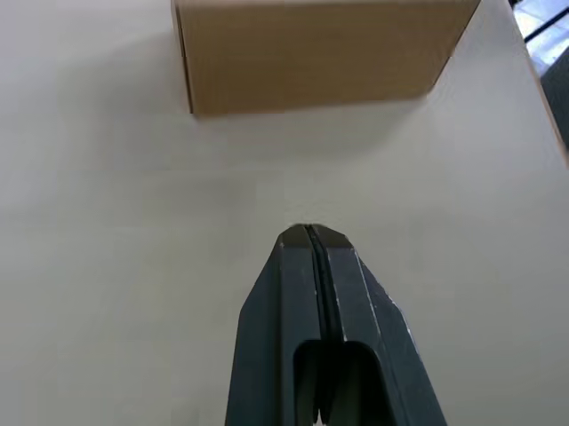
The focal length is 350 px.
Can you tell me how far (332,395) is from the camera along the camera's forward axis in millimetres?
63

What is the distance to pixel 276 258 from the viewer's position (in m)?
0.07

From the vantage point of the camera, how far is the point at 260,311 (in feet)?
0.21

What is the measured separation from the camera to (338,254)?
71 mm

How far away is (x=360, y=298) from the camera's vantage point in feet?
0.21

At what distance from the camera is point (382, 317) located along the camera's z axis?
0.06 m

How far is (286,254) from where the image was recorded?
7.1cm

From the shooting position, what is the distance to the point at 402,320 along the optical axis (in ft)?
0.21

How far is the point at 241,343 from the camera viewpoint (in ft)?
0.20

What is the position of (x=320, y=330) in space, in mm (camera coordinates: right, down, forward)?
(6, 20, 59)
